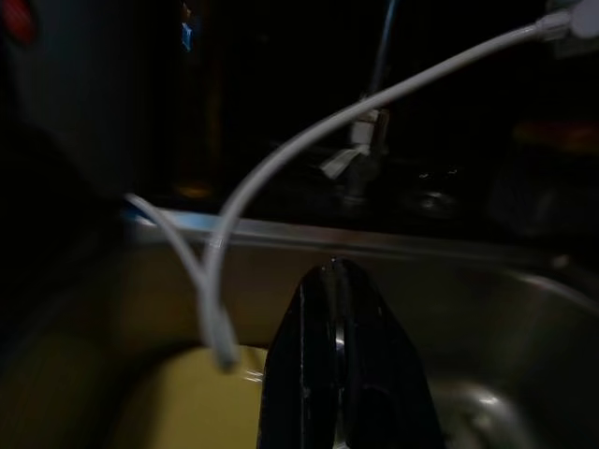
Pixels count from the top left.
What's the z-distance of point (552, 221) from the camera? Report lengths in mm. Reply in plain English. Estimated at 454 mm.
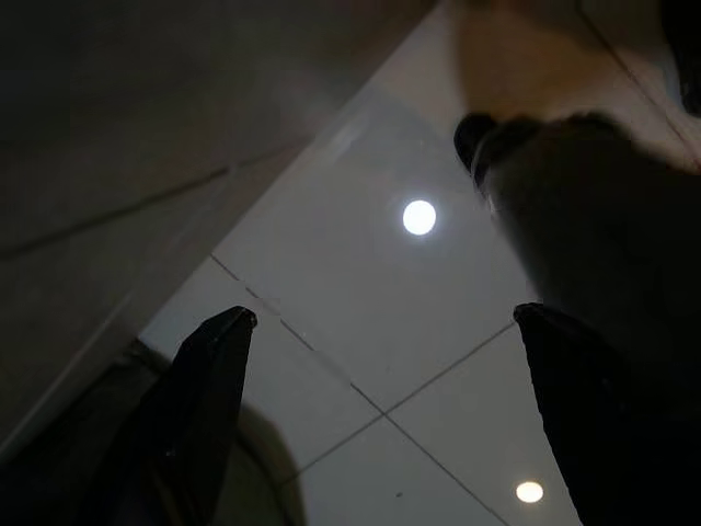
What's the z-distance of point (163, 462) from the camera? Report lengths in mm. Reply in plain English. Estimated at 66 mm.
